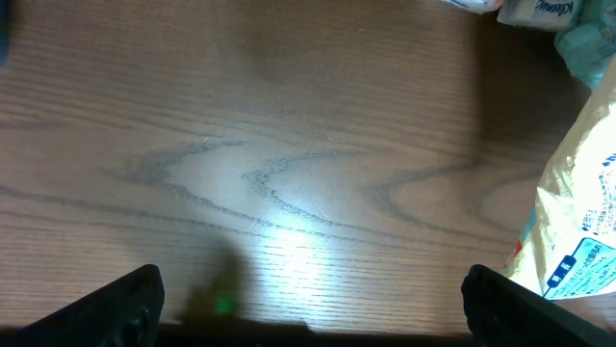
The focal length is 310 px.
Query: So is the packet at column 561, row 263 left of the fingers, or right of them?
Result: right
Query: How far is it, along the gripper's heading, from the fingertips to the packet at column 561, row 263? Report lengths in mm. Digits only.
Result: 70
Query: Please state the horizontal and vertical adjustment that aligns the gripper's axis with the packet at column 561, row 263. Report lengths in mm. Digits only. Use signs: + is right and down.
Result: (150, 55)
